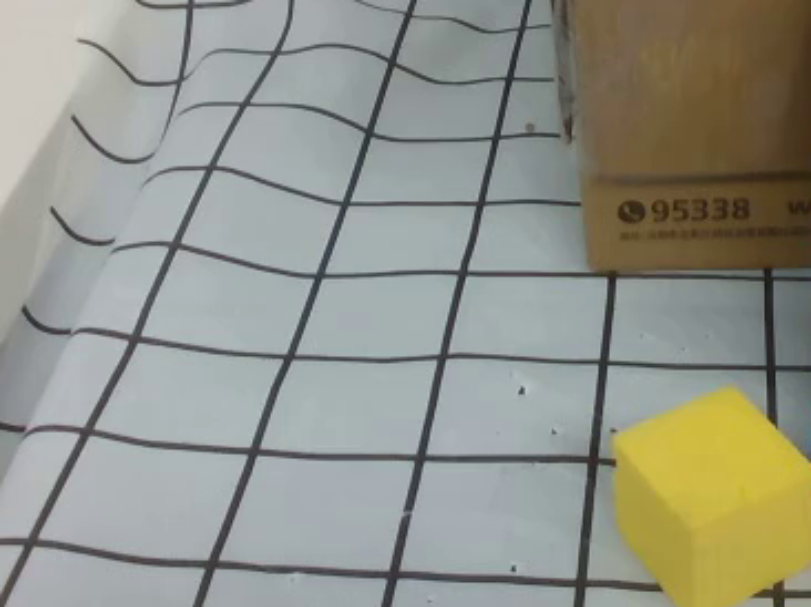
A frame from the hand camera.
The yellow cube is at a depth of 323 mm.
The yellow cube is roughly 53 mm across.
